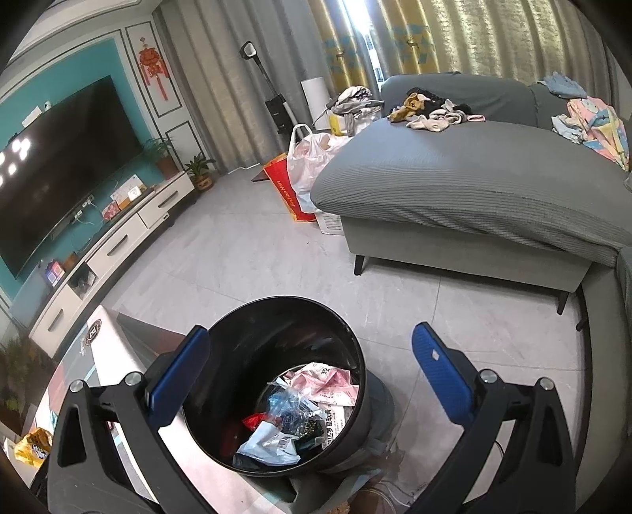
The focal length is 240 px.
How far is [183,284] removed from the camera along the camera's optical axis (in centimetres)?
118.6

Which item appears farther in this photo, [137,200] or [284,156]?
[137,200]

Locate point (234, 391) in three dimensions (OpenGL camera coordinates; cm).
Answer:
(-12.4, -21.0, -32.3)

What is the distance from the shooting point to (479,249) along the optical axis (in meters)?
0.537

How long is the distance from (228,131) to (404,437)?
2725 mm

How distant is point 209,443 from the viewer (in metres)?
0.195

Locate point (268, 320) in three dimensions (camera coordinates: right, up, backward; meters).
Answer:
(-0.065, -0.093, -0.339)

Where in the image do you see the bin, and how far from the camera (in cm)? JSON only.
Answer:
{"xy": [277, 316], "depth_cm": 33.6}

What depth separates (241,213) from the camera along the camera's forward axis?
5.228 feet

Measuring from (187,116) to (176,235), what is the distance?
4.715ft

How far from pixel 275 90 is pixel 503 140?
5.690 ft

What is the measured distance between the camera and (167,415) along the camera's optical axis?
60 mm

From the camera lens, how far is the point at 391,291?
2.560 feet

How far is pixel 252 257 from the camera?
116.6 centimetres

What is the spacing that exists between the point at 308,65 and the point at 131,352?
193.9 cm

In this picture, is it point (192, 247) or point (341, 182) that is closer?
point (341, 182)

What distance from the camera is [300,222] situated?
1274 millimetres

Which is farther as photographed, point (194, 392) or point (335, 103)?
point (335, 103)
